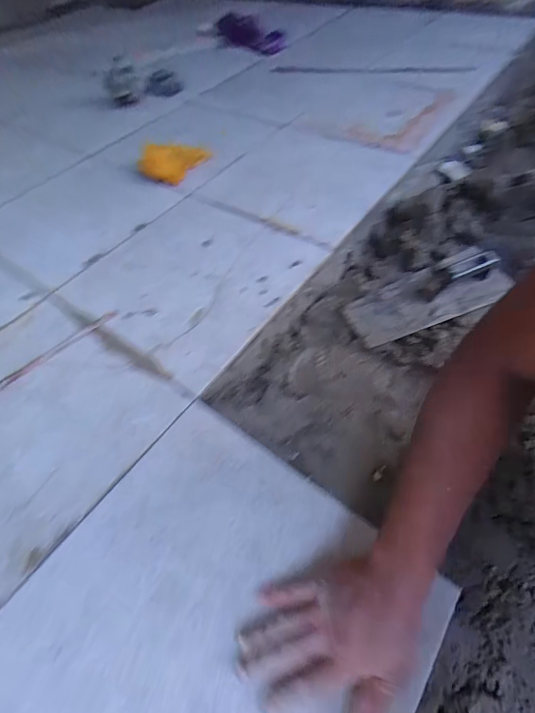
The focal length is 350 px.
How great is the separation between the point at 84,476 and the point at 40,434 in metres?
0.101

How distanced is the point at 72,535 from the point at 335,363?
43.1cm

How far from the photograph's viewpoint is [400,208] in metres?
0.751

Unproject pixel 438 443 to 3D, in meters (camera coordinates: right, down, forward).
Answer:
(0.161, 0.083, 0.332)

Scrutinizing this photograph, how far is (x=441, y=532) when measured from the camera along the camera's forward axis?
327 millimetres

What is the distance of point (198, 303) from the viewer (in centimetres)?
63.6

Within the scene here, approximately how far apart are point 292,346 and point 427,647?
1.350 feet

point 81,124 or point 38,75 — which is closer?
point 81,124

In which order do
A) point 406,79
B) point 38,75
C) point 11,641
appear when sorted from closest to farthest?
point 11,641 → point 406,79 → point 38,75

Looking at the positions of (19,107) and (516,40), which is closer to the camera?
(516,40)

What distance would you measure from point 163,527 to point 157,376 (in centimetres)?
22.3

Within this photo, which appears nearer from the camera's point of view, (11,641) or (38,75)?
(11,641)

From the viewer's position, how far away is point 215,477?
0.456m

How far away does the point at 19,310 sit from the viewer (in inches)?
26.41

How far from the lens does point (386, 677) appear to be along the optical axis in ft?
1.020

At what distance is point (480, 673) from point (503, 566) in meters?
0.105

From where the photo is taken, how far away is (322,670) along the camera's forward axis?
0.324m

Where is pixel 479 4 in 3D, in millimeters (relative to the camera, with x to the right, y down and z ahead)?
(831, -1381, 1383)

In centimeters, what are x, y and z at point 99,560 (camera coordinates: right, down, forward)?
(-20.0, 24.4, 42.1)

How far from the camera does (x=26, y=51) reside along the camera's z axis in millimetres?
1379

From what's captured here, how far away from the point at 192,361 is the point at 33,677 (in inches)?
15.84

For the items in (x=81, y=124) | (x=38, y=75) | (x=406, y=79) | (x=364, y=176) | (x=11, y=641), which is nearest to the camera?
(x=11, y=641)

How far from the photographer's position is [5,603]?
1.316ft
